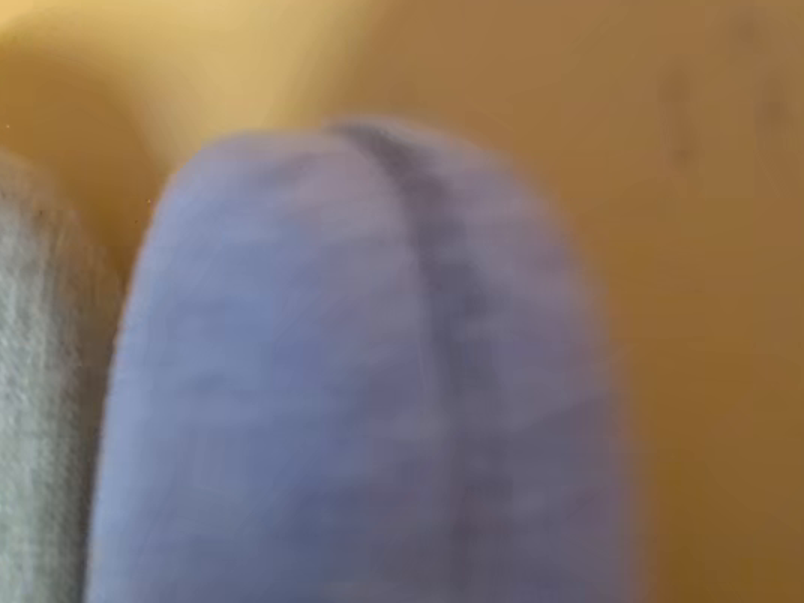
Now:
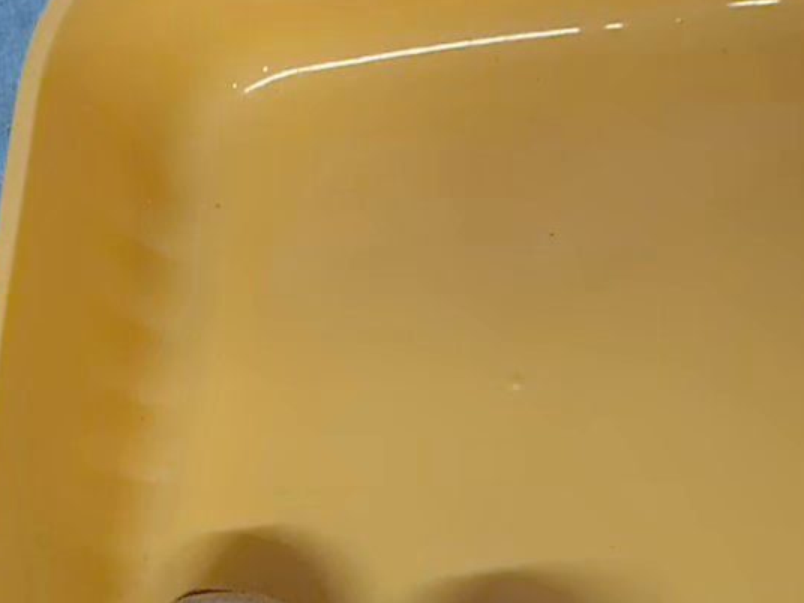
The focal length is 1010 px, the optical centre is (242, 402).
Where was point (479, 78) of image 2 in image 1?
out of view
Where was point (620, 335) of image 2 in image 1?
out of view
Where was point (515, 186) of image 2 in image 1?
out of view
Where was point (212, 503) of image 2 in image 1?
out of view
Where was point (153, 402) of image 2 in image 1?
out of view
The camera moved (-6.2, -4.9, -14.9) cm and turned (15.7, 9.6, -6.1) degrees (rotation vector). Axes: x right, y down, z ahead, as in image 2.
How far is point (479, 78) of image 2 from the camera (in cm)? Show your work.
In image 1: out of view, so can't triangulate
Depth ≈ 29.1 cm
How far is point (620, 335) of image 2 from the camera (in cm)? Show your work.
In image 1: out of view, so can't triangulate
Depth ≈ 26.3 cm
